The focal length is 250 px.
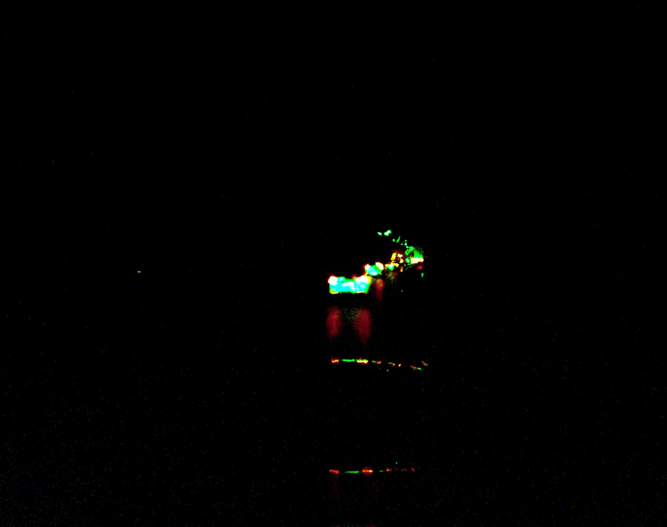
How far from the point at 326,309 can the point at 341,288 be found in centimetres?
167

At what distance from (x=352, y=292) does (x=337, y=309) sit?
1710 mm

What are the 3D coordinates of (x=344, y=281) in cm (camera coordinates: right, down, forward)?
(25, 74, 986)

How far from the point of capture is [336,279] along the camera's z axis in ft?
32.5

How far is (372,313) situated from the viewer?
302 inches

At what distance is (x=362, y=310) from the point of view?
805 centimetres

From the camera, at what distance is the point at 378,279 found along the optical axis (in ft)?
81.5

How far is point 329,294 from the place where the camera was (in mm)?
9895

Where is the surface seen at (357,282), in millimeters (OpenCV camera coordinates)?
(758, 814, 9842)

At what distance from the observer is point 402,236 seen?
59.3m

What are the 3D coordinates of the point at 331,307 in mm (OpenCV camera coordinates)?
(-248, 1681, 9436)

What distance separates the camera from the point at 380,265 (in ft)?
82.6

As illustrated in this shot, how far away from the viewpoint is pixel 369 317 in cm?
705

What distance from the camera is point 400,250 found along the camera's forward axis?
195ft
